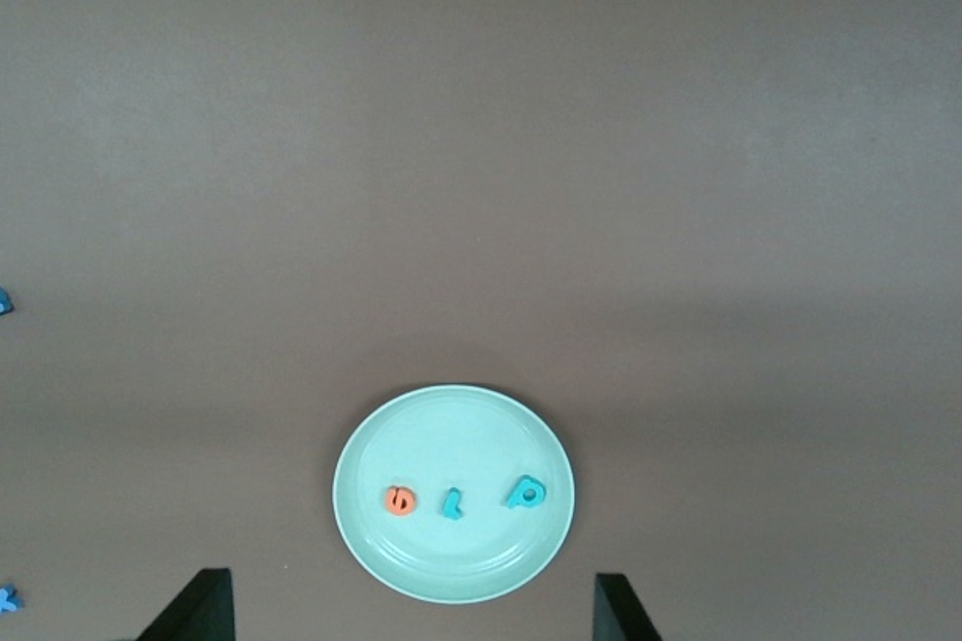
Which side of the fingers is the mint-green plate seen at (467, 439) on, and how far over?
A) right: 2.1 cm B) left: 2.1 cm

A)

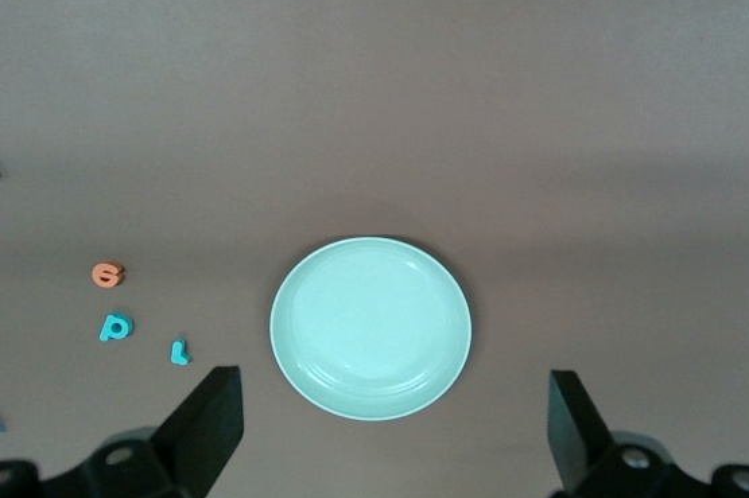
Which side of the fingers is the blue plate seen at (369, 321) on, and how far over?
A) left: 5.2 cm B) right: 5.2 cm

A)

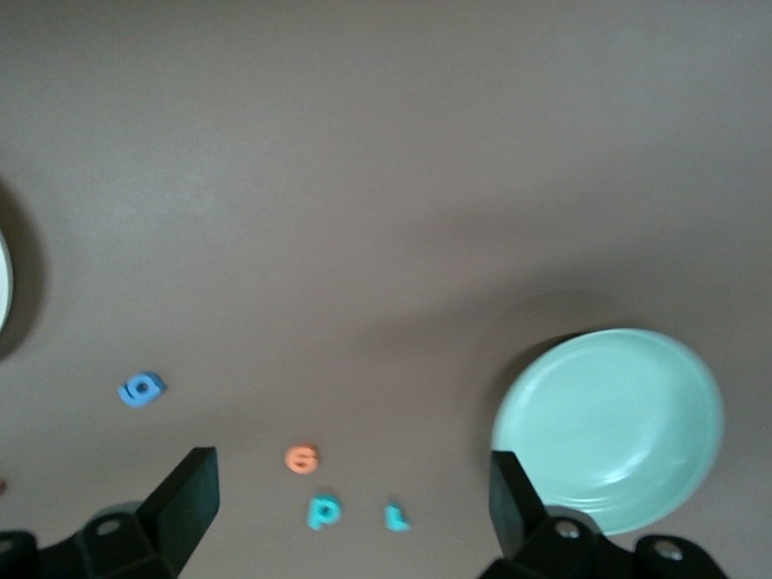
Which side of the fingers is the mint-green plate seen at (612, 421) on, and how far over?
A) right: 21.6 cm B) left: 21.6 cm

A)

